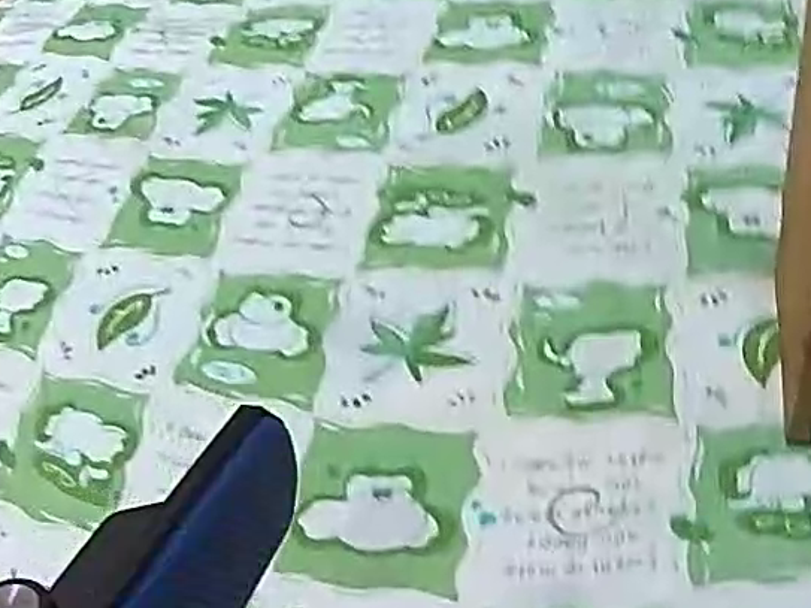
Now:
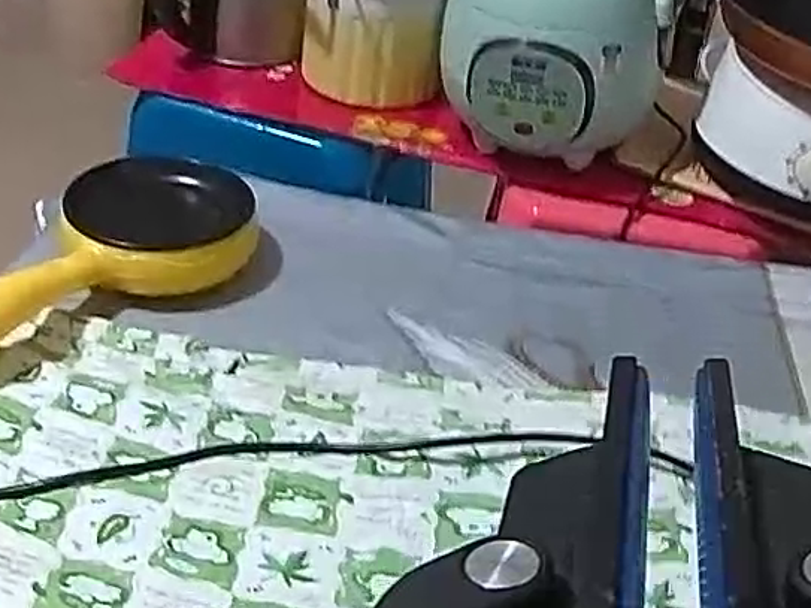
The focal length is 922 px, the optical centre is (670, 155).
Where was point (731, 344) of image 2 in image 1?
out of view
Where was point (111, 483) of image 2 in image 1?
out of view
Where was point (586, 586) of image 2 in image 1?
on the gripper
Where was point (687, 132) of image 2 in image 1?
out of view
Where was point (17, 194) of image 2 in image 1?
out of view
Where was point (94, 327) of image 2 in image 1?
out of view
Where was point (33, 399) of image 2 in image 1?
out of view
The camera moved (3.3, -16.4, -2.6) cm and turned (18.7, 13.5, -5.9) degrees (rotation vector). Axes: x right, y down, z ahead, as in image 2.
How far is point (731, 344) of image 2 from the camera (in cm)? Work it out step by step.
In image 1: out of view, so can't triangulate
Depth by eye ≈ 69.4 cm
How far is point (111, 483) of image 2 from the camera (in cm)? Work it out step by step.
In image 1: out of view, so can't triangulate
Depth by eye ≈ 39.2 cm
